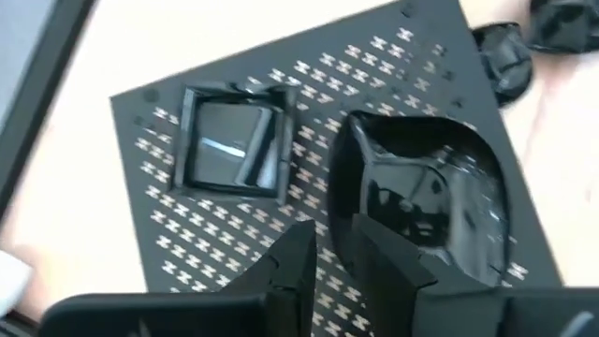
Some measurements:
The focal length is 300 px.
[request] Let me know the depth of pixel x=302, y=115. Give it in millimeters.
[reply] From where the picture was taken, pixel x=302, y=115 is about 183 mm away.
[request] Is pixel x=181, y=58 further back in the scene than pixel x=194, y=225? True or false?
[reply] true
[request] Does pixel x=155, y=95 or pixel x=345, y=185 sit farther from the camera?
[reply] Of pixel x=155, y=95 and pixel x=345, y=185, the one sitting further away is pixel x=155, y=95.
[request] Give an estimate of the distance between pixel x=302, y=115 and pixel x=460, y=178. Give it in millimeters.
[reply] Between pixel x=302, y=115 and pixel x=460, y=178, the distance is 93 mm.
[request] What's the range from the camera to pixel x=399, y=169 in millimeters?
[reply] The z-distance from the camera to pixel x=399, y=169 is 156 mm.
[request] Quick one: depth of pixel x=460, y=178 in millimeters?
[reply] Pixel x=460, y=178 sits 156 mm from the camera.
